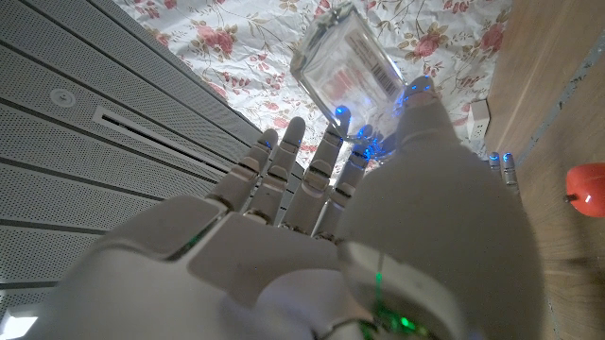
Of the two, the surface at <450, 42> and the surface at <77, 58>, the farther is the surface at <77, 58>.
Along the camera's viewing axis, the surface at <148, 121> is 1.234 metres out.
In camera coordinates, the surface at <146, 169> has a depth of 1.197 metres.
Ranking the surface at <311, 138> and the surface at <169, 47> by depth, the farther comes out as the surface at <311, 138>.
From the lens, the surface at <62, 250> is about 0.914 metres away.
